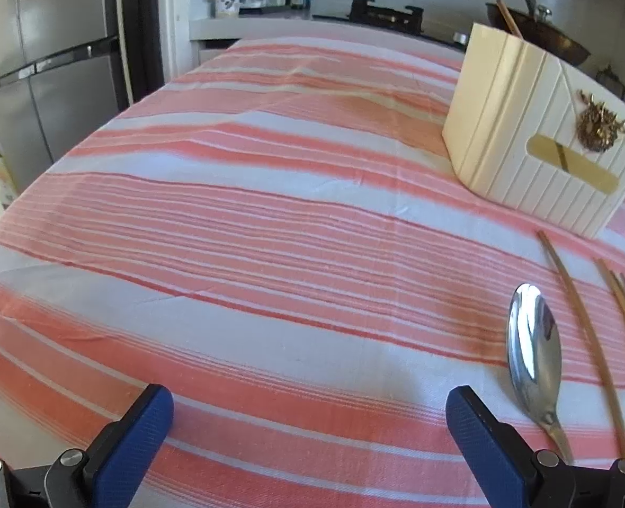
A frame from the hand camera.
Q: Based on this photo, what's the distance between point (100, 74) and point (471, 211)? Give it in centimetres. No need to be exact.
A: 86cm
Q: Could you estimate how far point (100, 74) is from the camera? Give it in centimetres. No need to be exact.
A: 60cm
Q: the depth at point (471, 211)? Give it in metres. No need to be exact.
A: 0.20m
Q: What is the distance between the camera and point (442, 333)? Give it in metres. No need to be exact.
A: 0.14m
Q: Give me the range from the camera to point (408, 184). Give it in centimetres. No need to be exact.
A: 21cm
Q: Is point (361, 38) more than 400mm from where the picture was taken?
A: yes
